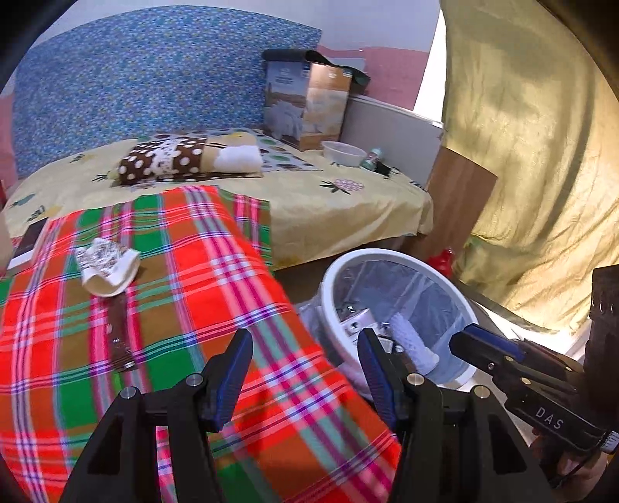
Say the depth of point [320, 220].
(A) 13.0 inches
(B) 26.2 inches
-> B
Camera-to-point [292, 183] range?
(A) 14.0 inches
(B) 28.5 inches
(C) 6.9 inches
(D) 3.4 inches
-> B
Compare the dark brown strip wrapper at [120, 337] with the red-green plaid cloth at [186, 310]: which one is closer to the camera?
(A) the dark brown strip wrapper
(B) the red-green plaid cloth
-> A
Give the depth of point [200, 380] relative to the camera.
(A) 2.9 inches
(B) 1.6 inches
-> A
